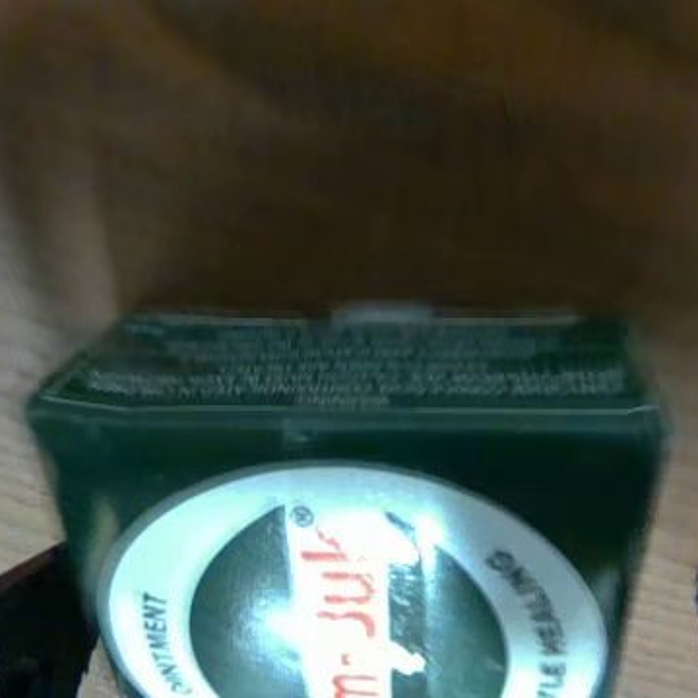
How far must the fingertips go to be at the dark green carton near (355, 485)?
4.2 centimetres
